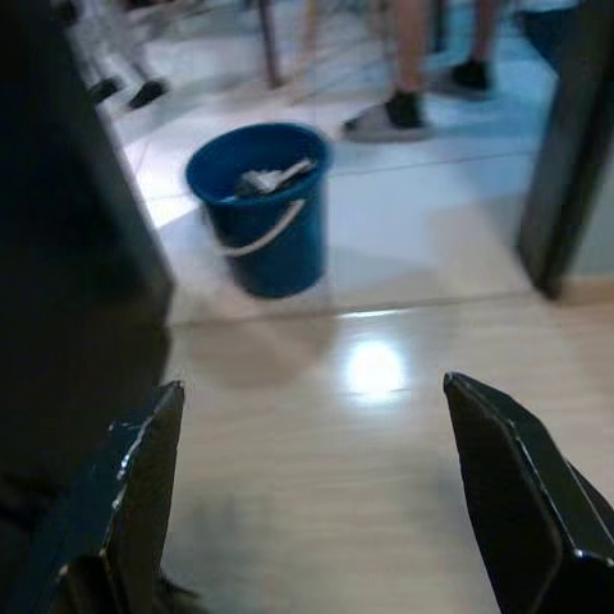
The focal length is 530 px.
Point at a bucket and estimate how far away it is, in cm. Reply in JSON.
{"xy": [260, 206], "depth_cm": 91.9}
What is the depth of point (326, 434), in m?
0.901
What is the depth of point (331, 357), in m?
1.007
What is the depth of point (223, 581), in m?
0.788
